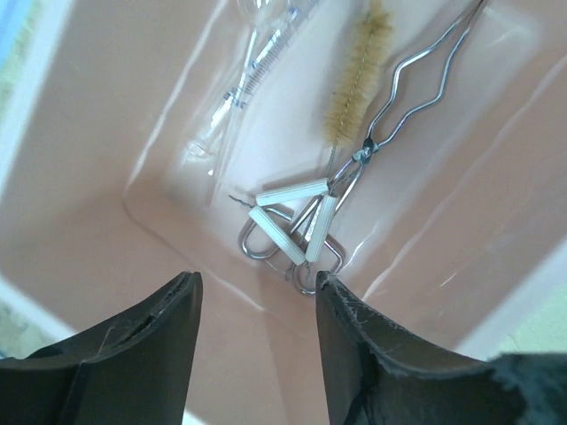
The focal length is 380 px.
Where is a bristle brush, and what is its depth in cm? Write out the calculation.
Pixel: (356, 88)
Edges: (343, 69), (379, 81)
Span in the image = √((379 - 343)² + (81 - 69)²) = 38 px
Real span ≈ 2.5 cm
Depth = focal length × real span / span in the image = 380 × 2.5 / 38 = 25.0 cm
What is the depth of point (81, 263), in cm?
21.2
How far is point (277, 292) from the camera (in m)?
0.295
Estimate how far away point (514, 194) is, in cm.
17.3
